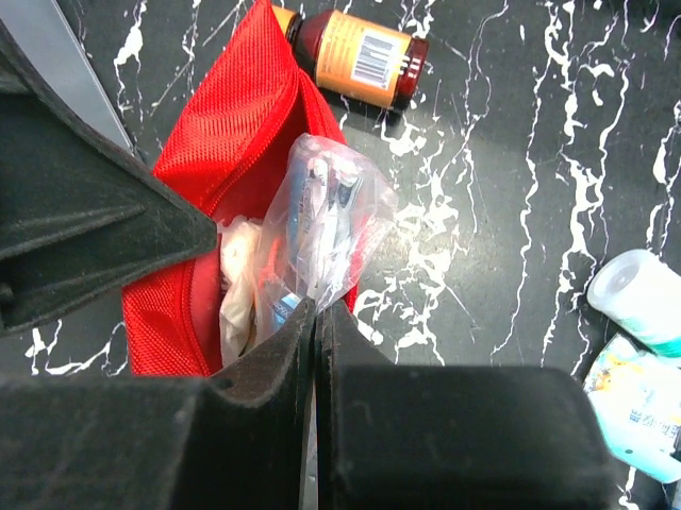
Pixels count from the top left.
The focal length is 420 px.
What's the camera's distance to the surface at column 588, row 260?
[1] 13.7 cm
[2] 28.2 cm
Answer:
2
If I drew a straight line from the surface at column 451, row 265 to the surface at column 112, row 345, how long would it be?
[1] 35.2 cm
[2] 9.2 cm
[3] 14.4 cm
[4] 22.6 cm
Answer:
4
Distance from camera: which is greater, the surface at column 230, row 141 or the surface at column 439, row 273?
[1] the surface at column 439, row 273
[2] the surface at column 230, row 141
Answer:
1
